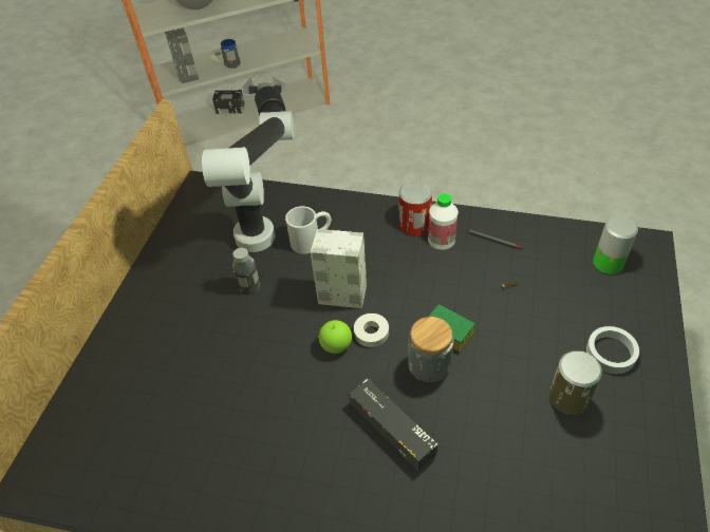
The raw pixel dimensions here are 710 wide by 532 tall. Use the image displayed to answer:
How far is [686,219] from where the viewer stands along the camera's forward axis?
230.6cm

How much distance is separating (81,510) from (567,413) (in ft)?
2.837

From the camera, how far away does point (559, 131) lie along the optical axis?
8.772ft

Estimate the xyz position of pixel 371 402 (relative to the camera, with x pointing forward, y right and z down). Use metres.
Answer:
(1.174, 0.030, 0.249)

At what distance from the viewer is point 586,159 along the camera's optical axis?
2547 mm

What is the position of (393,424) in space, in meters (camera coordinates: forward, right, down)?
(1.143, 0.068, 0.282)

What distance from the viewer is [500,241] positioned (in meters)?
1.455

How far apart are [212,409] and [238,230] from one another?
433 mm

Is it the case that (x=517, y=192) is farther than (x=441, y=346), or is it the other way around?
(x=517, y=192)

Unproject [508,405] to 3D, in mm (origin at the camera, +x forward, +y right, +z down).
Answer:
(1194, 287, 262)

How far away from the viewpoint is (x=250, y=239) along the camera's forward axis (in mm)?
1465

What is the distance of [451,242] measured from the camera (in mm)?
1451

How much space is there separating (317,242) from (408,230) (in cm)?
29.0

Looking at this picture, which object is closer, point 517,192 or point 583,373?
point 583,373

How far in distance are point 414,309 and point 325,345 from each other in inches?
8.42

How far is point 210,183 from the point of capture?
1.225 meters

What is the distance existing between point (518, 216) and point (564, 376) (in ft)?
1.683

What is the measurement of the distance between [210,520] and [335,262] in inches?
19.98

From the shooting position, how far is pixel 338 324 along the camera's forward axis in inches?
49.87

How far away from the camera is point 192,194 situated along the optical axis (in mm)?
1624
